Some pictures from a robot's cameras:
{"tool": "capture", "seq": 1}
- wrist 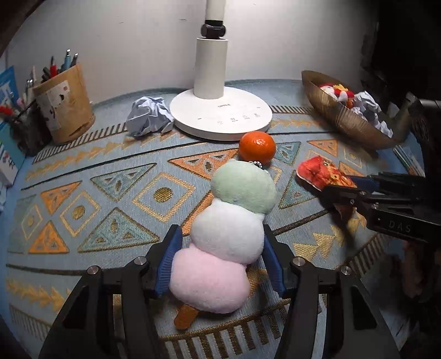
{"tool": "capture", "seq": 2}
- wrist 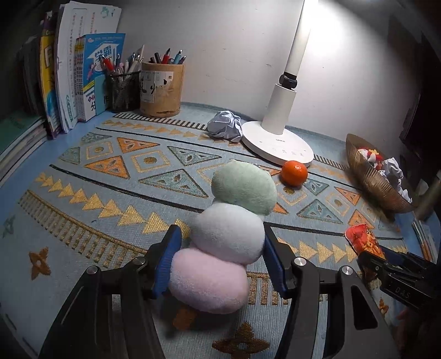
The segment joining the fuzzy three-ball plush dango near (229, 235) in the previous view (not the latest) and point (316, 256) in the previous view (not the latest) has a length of 10 cm.
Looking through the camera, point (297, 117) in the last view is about 37 cm away.
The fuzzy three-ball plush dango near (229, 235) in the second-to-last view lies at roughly 10 cm from the camera.
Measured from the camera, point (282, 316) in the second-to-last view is 10 cm away.
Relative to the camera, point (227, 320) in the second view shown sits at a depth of 10 cm.
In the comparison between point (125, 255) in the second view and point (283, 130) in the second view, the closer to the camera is point (125, 255) in the second view.
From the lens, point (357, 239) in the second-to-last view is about 14 cm away.
